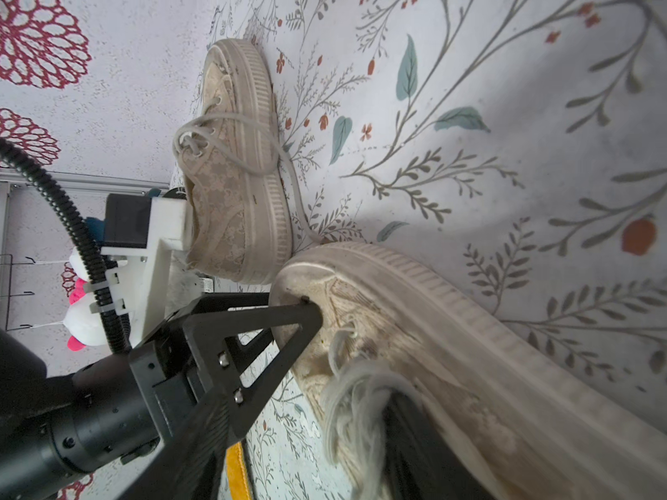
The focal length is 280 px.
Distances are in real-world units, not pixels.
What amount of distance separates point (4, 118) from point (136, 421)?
29.05 inches

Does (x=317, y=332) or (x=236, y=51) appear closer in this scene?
(x=317, y=332)

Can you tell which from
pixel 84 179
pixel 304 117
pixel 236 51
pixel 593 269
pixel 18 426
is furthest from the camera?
pixel 84 179

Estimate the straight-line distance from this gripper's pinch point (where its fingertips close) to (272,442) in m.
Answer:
0.267

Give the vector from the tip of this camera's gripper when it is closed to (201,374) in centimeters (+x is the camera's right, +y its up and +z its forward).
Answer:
(-5.9, -1.1, 4.4)

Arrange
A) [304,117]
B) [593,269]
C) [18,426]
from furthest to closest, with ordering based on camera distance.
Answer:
[304,117] → [18,426] → [593,269]

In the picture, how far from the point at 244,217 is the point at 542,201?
0.654 ft

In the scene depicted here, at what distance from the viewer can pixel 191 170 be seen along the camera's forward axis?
0.750 ft

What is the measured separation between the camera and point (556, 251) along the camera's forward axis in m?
0.117

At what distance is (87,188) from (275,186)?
77.0 centimetres

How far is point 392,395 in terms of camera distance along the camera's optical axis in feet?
0.309

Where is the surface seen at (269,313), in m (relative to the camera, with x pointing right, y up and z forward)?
(-0.039, -0.035, 0.165)

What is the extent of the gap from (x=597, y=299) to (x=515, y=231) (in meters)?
0.034

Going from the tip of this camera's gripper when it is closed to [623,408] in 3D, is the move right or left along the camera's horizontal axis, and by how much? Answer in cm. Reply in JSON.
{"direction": "right", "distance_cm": 10.6}

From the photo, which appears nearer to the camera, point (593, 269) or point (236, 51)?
point (593, 269)

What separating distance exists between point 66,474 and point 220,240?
161mm

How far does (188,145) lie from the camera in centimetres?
24.0

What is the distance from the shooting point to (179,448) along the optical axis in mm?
64

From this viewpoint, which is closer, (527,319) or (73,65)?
(527,319)

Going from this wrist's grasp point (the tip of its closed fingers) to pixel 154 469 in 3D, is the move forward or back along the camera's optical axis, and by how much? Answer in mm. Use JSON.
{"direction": "back", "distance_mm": 37}

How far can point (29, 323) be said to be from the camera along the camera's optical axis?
54.5cm

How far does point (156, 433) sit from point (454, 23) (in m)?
0.263

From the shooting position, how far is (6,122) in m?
0.503

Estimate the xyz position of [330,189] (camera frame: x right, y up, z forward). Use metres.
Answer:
(-0.003, 0.044, 0.218)

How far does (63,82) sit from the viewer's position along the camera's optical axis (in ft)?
1.556

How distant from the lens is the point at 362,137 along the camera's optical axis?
0.627ft

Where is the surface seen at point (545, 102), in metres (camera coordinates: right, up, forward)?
(0.082, 0.054, 0.118)
